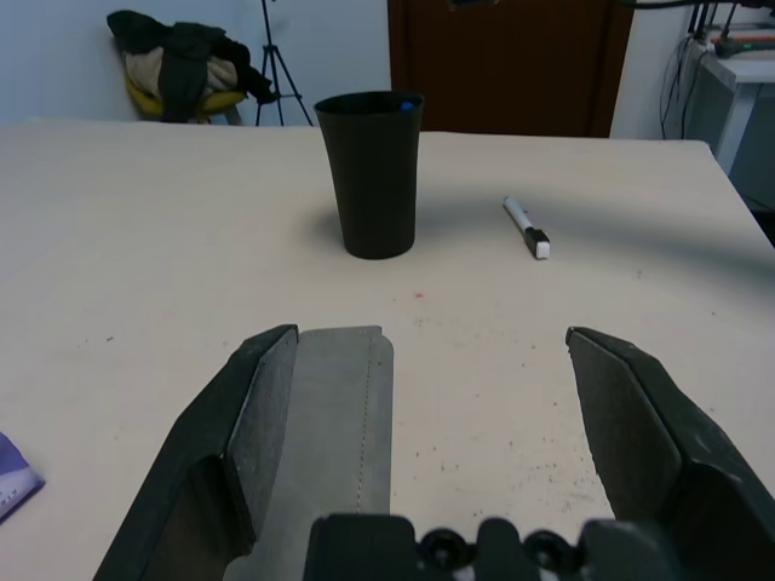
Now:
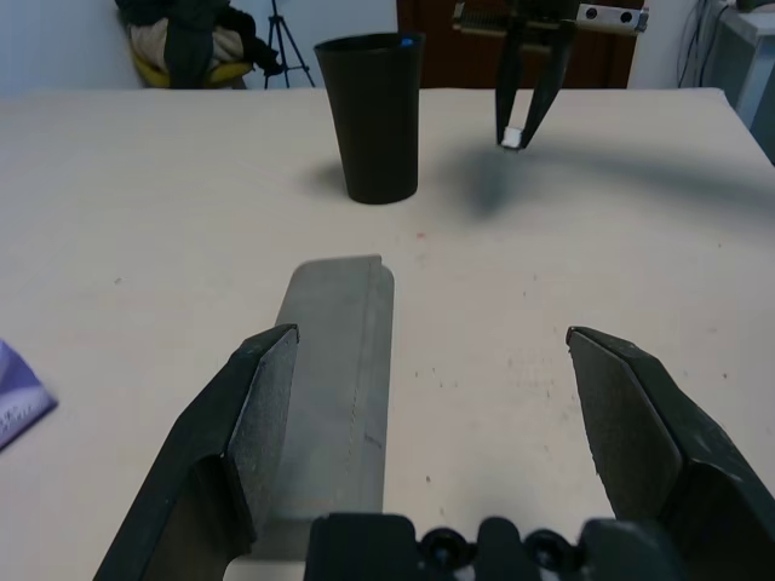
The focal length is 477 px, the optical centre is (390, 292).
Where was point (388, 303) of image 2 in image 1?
[388, 376]
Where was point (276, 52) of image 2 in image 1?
[270, 81]
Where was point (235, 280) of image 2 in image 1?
[231, 341]
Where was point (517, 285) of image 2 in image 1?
[516, 354]
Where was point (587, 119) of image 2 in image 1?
[579, 170]
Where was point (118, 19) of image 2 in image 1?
[113, 47]
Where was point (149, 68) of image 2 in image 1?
[143, 95]
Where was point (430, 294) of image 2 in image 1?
[429, 363]
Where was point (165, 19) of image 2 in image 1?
[160, 48]
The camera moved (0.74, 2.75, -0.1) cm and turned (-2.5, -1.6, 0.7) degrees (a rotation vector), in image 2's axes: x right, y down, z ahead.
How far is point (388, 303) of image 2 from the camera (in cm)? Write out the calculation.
Same point in image 1: (388, 376)
Lens distortion: small
With the camera's turn undone = (388, 376) rotated by (2.5, 1.6, -0.7) degrees = (402, 355)
Disparity in y = 355 - 303 = 52 px
Pixels from centre = 355 - 292 = 63 px
Depth = (focal length × move down - pixels from centre × move ahead) / disparity = (477 × 2.75 - 63 × (-0.1)) / 52 = (1311.75 - (-6.3)) / 52 = 1318.05 / 52 = 25.3 cm
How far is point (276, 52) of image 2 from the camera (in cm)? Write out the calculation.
Same point in image 1: (270, 81)
Lens distortion: small
With the camera's turn undone = (270, 81) rotated by (2.5, 1.6, -0.7) degrees = (279, 59)
Disparity in y = 59 - 52 = 7 px, too small to triangulate
Depth ≈ 165.9 cm
